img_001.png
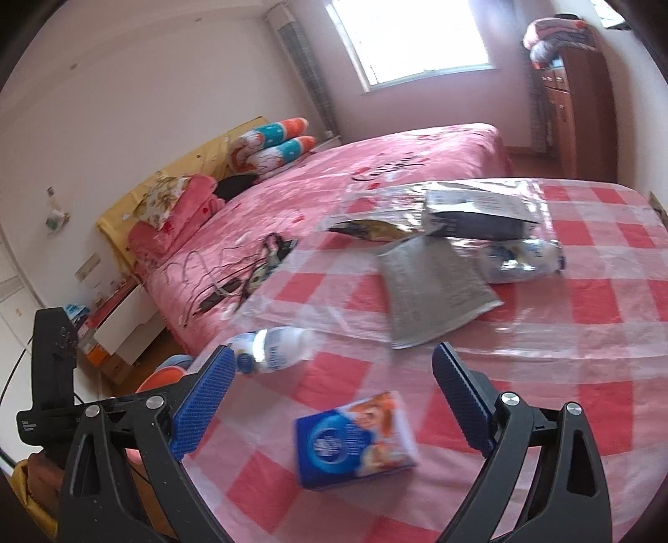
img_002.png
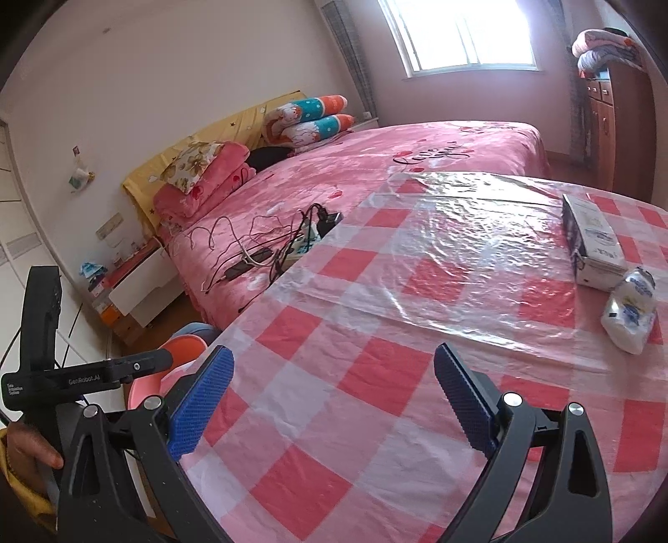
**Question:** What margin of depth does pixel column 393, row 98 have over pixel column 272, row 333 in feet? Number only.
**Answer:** 6.8

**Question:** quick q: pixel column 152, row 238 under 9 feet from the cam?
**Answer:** yep

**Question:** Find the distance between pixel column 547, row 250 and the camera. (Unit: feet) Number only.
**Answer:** 0.7

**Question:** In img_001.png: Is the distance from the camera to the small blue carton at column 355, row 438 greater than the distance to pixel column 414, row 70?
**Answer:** nope

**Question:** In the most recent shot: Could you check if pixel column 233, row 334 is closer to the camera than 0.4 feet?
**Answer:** nope

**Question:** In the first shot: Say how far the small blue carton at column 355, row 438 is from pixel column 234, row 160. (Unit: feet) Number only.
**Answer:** 7.6

